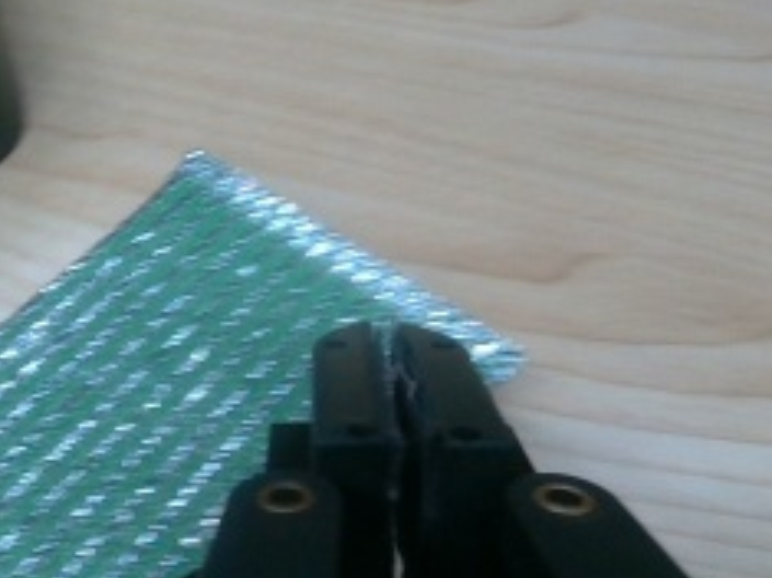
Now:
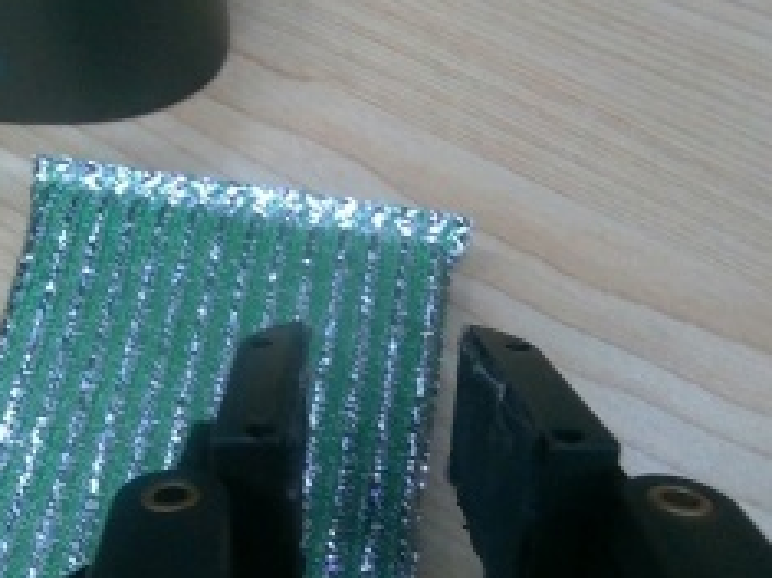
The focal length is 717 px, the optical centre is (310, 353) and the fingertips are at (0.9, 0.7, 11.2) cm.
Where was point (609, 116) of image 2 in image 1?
[372, 120]
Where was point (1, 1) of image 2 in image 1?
out of view
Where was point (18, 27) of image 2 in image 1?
out of view
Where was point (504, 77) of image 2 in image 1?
[275, 106]
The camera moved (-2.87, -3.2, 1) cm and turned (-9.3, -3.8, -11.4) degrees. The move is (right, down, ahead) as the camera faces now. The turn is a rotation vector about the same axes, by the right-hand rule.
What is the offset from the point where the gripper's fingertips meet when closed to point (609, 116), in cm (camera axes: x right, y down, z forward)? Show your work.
In image 1: (372, 120)
Lens distortion: small
Without the rotation = (372, 120) rotated by (9.3, 3.8, 11.4) degrees = (487, 4)
Shift in x = 487 − 609 = -122 px
Pixels from centre = 487 − 310 = 177 px
Depth = (focal length × move right − pixels from centre × move ahead) ÷ shift = (717 × (-2.87) − 177 × 1) ÷ (-122) = (-2057.79 − 177) ÷ (-122) = -2234.79 ÷ (-122) = 18.3 cm
Right of the camera = (x − centre x) × depth ÷ focal length = (609 − 310) × 18.3 ÷ 717 = 7.6 cm
Down from the camera = (y − centre y) × depth ÷ focal length = (116 − 353) × 18.3 ÷ 717 = -6.0 cm
Offset = (right, down, depth) − fingertips = (7.6, -6.0, 18.3) − (0.9, 0.7, 11.2) = (6.7, -6.7, 7.1) cm
Would the fingertips close on that exact spot? no
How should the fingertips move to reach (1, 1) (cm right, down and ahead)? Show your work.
In image 1: out of view, so can't triangulate
Depth ≈ 13.6 cm
Right of the camera = (x − centre x) × depth ÷ focal length = (1 − 310) × 13.6 ÷ 717 = -5.9 cm
Down from the camera = (y − centre y) × depth ÷ focal length = (1 − 353) × 13.6 ÷ 717 = -6.7 cm
Offset = (right, down, depth) − fingertips = (-5.9, -6.7, 13.6) − (0.9, 0.7, 11.2) = (-6.8, -7.4, 2.4) cm
Would the fingertips close on that exact spot? no
